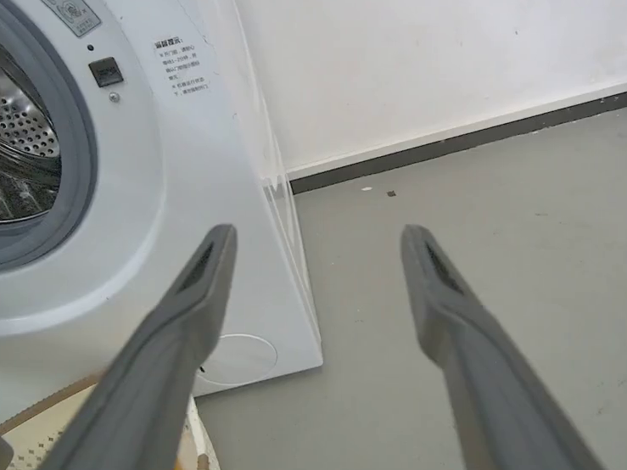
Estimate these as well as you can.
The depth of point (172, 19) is 0.317 meters.
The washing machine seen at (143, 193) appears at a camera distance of 0.423 meters.
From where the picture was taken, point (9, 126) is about 0.727 meters away.
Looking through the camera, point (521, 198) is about 0.822 meters away.
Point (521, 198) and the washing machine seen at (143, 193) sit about 0.709 meters from each other.
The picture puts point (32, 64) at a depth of 0.334 meters.
